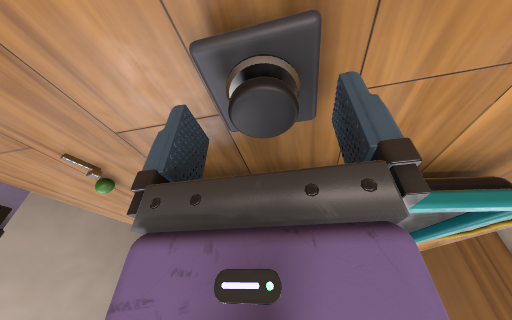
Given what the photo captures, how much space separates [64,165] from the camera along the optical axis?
29.5 centimetres

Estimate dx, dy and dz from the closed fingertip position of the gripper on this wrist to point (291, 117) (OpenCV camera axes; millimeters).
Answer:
(22, 2, 6)

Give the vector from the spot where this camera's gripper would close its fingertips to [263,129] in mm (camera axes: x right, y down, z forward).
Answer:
(2, 9, 17)

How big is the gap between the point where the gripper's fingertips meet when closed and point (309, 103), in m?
0.06

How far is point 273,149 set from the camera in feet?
0.84

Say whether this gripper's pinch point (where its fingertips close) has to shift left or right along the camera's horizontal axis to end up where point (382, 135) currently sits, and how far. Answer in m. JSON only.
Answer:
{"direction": "right", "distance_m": 0.047}

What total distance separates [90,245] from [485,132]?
256.0cm

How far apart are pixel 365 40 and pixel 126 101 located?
0.736 ft

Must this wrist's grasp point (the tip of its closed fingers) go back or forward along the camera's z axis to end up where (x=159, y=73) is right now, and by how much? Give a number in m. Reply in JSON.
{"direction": "forward", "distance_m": 0.036}

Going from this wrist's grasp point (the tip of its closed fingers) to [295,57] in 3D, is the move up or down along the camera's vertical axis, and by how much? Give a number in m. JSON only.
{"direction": "up", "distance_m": 0.038}

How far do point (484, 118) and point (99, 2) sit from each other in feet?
1.23

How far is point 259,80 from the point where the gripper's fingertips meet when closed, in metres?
0.02

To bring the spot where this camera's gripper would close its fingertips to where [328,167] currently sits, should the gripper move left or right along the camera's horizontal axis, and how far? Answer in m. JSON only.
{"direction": "right", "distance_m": 0.022}

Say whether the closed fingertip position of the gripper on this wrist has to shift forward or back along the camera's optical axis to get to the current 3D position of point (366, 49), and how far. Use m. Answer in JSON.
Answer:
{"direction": "forward", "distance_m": 0.018}

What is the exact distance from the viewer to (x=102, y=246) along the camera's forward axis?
1861mm

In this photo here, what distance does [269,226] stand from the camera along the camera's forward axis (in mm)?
62

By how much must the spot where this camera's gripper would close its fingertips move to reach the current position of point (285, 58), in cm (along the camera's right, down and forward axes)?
(1.6, -3.8, 0.1)

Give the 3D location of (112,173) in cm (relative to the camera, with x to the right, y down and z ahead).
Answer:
(-24.7, 2.3, 31.6)

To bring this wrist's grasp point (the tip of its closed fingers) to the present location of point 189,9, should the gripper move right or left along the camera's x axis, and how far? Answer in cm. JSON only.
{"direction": "left", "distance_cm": 4.9}

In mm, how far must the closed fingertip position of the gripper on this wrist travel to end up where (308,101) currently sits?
55
